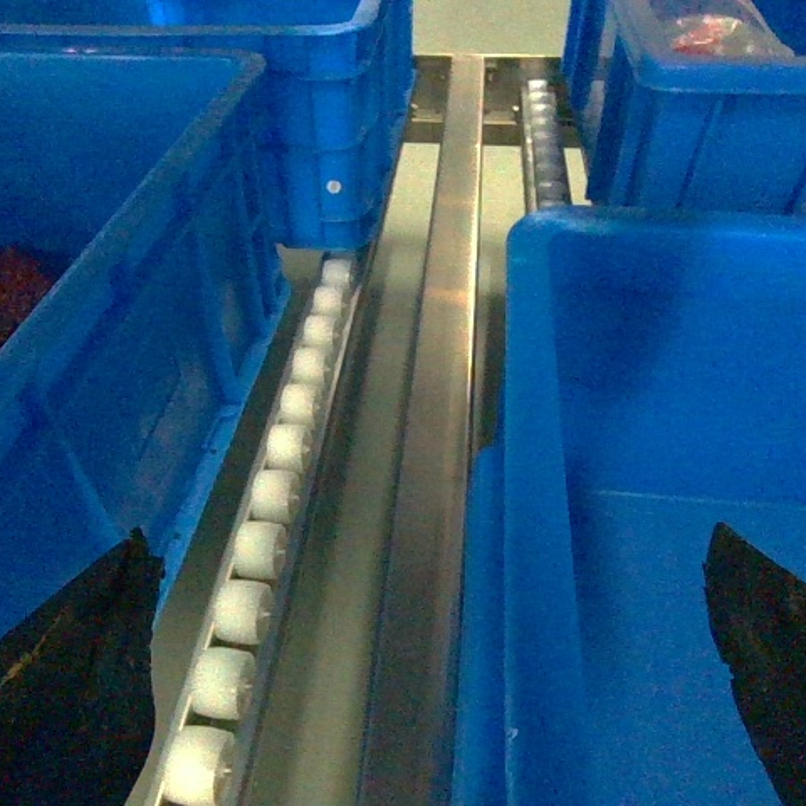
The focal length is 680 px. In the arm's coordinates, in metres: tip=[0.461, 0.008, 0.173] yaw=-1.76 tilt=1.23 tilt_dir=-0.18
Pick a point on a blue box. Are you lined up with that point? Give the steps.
Blue box: pixel (37, 334)
Going straight down, the gripper lands at: (432, 675)
Offset right in the picture ≈ -0.117 m
Offset up in the picture ≈ 0.113 m
Picture right, in the arm's axes = (cos(yaw), sin(yaw)) = (cos(-1.76), sin(-1.76)) = (-0.188, -0.982)
Picture up, in the arm's axes = (-sin(yaw), cos(yaw)) = (0.982, -0.188)
Move = offset right · picture right + offset up · picture up = -0.117 · (-0.188, -0.982) + 0.113 · (0.982, -0.188) = (0.133, 0.094) m
New position = tip + move = (0.461, 0.008) + (0.133, 0.094) = (0.594, 0.102) m
Length of the move = √(0.133² + 0.094²) = 0.163 m
Lined up (within 0.02 m)? 0.163 ≥ 0.02, so no
